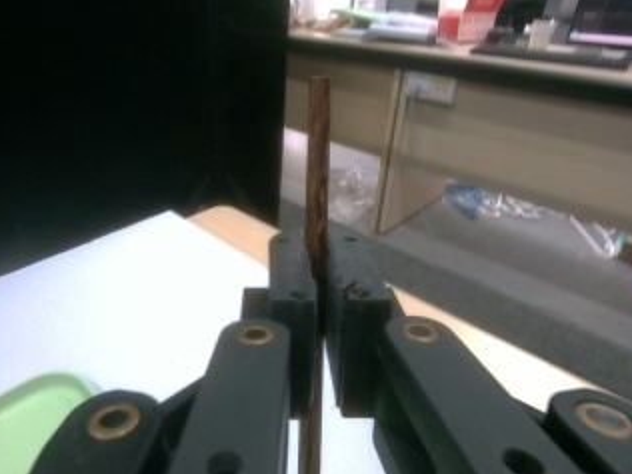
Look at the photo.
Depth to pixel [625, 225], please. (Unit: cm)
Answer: 147.9
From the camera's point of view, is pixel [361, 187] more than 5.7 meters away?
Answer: No.
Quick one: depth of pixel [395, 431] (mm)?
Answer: 72
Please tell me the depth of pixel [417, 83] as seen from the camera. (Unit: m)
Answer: 1.674
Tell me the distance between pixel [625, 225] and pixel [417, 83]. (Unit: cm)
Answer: 83.3
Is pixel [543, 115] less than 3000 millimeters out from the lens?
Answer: Yes.
